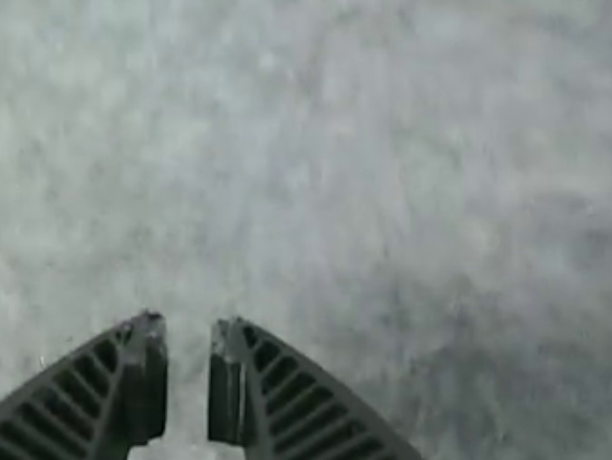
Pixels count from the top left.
Input: Give the depth of the point at (9, 330) relative to the camera.
Output: Close to 21.2 cm.
Input: distance camera the point at (454, 384)
Output: Maybe 20.6 cm.
Input: What's the depth to the point at (24, 131)?
Output: That's 23.8 cm.
Input: I'd like the distance from the camera to the point at (384, 100).
Output: Estimated at 24.2 cm.
Input: Is the point at (29, 211) out past 30 cm from the camera? (yes/no)
Output: no
Input: Camera-to-point at (236, 300) range?
Output: 21.6 cm, roughly.
Input: Let me know the depth of the point at (529, 168).
Output: Looks like 23.2 cm.
Input: What's the distance between the point at (24, 131) and the point at (384, 100)?
Output: Best guess: 10.7 cm.
